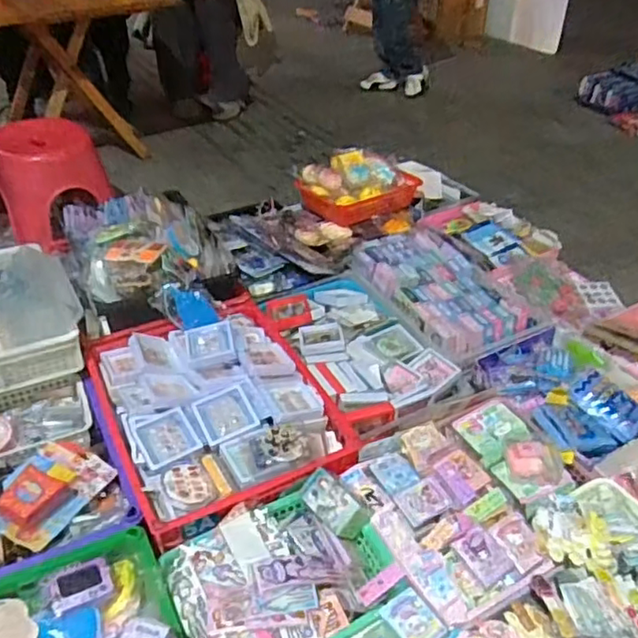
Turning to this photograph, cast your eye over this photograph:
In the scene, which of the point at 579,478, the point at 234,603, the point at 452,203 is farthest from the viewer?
the point at 452,203

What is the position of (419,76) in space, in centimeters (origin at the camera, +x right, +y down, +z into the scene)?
(43.0, -103.5, 266.6)

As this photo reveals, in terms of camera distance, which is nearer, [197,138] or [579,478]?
[579,478]

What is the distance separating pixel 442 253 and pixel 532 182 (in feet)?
2.243

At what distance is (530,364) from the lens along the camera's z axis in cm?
119.1

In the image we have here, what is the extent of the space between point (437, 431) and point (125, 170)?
152.9 centimetres

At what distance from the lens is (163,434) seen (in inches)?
39.47

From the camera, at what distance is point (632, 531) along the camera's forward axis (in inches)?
35.97

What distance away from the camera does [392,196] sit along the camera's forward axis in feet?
5.436

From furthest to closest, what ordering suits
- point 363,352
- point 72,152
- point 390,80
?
point 390,80 → point 72,152 → point 363,352

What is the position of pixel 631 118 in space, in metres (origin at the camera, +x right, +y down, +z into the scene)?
(1.214, -0.779, 2.435)

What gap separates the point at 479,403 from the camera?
3.731ft

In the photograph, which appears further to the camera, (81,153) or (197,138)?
(197,138)

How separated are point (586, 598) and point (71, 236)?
1157mm

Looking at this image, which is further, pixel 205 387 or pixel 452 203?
pixel 452 203

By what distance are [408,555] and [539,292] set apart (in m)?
0.776

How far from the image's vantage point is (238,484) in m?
0.933

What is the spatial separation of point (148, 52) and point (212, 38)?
0.848ft

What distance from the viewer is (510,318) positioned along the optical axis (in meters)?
1.327

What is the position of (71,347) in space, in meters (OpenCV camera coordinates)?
(-0.433, 0.050, 1.093)

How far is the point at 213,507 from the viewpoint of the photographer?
2.949 feet

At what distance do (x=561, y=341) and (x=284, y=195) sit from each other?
1.105 meters

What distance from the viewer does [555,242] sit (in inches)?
62.08
